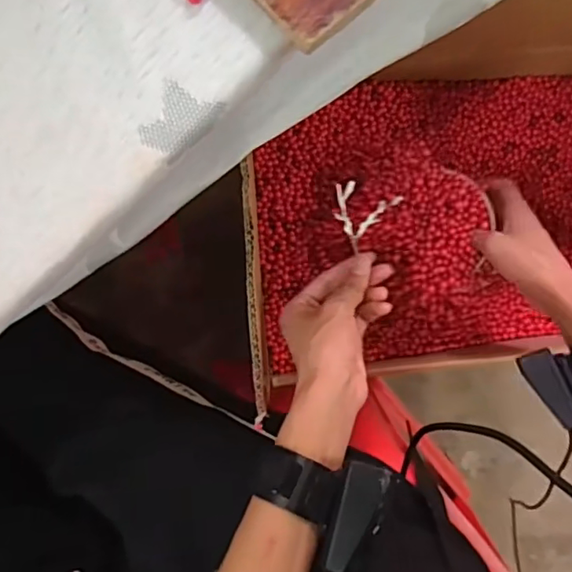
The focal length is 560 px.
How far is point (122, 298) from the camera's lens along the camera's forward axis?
900mm

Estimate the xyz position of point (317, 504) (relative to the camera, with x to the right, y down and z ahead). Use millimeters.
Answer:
(20, 141, 360)

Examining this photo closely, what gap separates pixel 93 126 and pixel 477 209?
14.54 inches

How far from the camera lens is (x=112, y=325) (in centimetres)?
89.2

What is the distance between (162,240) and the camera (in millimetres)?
923

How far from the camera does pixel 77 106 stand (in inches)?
10.05

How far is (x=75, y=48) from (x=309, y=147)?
353 mm

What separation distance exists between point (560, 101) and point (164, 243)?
23.88 inches

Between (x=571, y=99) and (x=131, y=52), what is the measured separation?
0.58 metres

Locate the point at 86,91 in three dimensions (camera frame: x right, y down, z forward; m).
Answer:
(-0.091, -0.089, 0.255)

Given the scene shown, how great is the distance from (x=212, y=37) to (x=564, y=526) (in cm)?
107.4

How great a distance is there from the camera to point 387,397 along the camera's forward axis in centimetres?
80.6

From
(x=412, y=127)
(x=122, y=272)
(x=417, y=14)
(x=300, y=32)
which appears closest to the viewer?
(x=300, y=32)

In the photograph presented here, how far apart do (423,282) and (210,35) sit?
336 millimetres

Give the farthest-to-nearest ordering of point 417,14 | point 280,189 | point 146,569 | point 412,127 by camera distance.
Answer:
point 412,127 → point 280,189 → point 146,569 → point 417,14

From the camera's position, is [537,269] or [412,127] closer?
[537,269]

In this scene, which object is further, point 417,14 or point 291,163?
point 291,163

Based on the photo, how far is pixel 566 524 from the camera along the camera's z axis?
3.303 ft

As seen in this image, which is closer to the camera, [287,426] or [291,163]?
[287,426]

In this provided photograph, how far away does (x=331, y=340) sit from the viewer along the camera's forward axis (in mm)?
399

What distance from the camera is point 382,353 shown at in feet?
1.99

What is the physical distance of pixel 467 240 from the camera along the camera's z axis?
0.51m

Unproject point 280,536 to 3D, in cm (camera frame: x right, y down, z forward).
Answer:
(-0.3, 15.6, 34.9)
